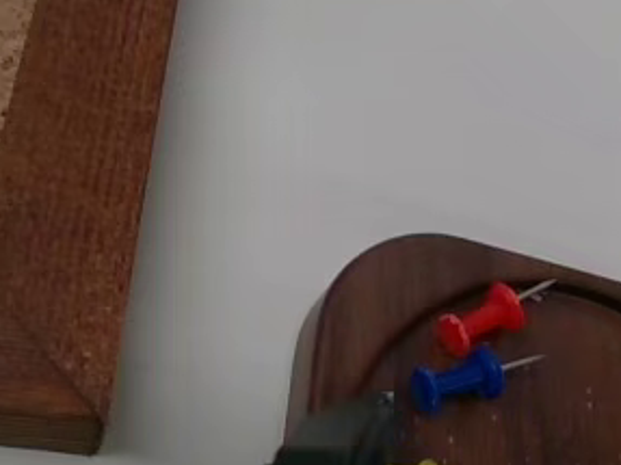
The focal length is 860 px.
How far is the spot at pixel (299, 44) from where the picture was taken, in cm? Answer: 15.8 cm
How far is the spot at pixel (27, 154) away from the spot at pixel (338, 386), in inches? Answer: 2.0 in
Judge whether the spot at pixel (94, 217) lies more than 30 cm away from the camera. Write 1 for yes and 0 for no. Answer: 0
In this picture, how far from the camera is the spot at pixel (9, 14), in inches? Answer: 5.2 in
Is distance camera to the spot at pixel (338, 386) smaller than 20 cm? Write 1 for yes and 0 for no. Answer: 1
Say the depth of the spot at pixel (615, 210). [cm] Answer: 17.1 cm
